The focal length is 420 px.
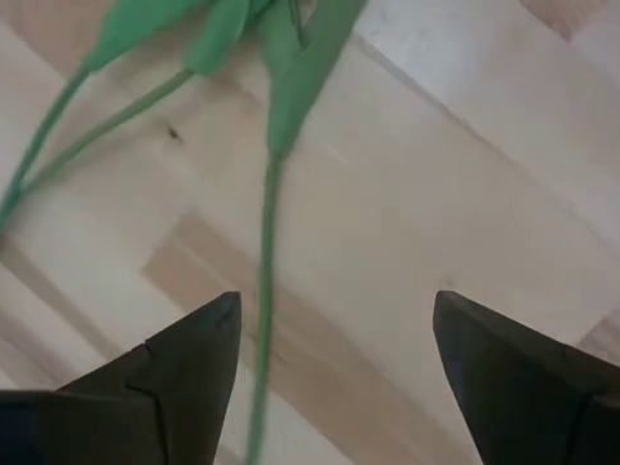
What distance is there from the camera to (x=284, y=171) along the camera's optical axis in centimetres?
17.0

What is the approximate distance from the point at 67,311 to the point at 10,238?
0.043 meters

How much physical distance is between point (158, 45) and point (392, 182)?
0.366 feet

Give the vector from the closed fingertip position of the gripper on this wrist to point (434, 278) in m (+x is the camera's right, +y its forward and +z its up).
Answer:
(0.042, 0.058, 0.001)

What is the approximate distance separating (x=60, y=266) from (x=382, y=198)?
0.482 ft

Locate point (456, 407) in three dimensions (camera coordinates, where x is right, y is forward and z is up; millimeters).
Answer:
(59, 171, -71)

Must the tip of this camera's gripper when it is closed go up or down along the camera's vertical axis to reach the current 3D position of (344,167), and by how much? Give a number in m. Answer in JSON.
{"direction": "up", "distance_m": 0.045}

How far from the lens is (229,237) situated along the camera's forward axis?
0.176m

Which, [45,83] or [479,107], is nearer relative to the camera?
[479,107]

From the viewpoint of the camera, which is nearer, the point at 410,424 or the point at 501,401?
the point at 501,401

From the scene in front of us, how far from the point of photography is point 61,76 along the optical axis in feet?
0.585

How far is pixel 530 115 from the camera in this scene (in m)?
0.157

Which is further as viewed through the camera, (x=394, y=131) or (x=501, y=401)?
(x=394, y=131)

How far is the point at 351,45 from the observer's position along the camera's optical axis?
16.2 centimetres

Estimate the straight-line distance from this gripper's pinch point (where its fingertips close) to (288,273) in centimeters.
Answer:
6.7

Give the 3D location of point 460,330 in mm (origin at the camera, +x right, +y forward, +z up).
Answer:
(33, 92, -21)

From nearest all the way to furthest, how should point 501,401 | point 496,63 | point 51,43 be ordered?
1. point 501,401
2. point 496,63
3. point 51,43

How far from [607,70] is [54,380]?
264 mm

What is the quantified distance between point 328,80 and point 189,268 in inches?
3.80

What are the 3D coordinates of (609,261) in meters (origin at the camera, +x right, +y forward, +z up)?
(0.112, 0.159, -0.011)

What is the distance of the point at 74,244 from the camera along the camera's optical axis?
0.185 meters

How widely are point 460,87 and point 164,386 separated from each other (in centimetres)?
14.8

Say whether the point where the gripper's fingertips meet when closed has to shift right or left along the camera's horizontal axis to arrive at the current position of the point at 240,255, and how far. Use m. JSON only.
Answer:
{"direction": "left", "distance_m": 0.037}

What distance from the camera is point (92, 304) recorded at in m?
0.187

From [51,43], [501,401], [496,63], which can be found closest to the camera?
[501,401]

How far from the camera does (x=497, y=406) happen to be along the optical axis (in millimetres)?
79

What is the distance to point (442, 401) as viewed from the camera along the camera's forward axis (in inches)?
6.75
